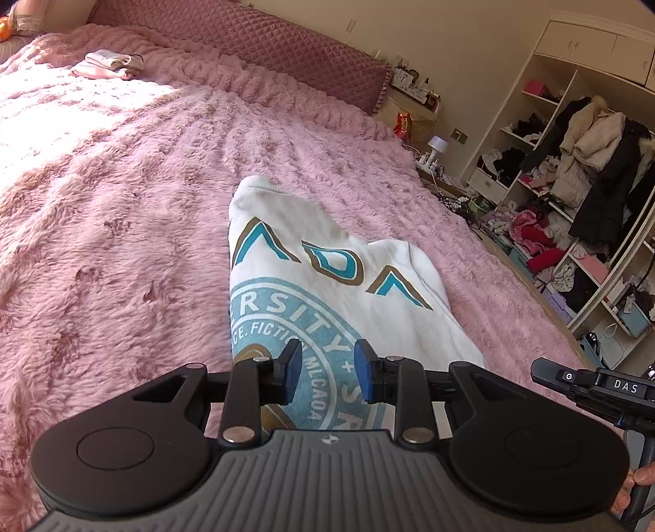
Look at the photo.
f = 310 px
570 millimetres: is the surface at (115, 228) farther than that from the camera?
no

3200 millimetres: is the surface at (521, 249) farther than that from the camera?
no

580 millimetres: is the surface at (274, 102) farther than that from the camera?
yes

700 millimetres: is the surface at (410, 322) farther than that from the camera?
no

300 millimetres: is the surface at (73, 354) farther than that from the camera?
no

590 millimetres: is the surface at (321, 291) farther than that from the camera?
no

